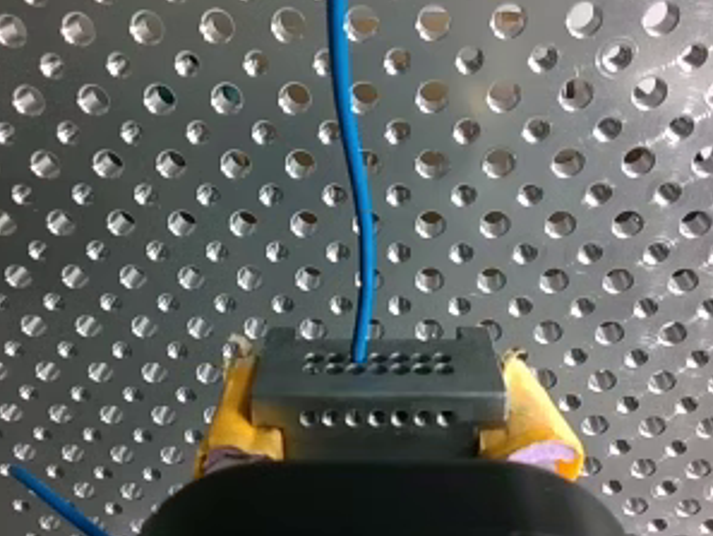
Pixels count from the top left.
Would you say point column 212, row 13 is behind point column 411, row 366, depth-wise, from the camera's view?
A: Yes B: No
=> A
how much deeper in the frame is point column 188, row 450 than point column 406, row 368
A: 0.161 m B: 0.311 m
=> A
Given point column 265, row 366 and point column 553, row 231, return the one farther from the camera.
A: point column 553, row 231 B: point column 265, row 366
=> A
Guess how far point column 229, row 335 is from the lens.
A: 0.135 m B: 0.255 m
=> B
Length of the straight line joining point column 229, row 335 and point column 553, row 231?
A: 0.116 m B: 0.060 m C: 0.031 m
=> A
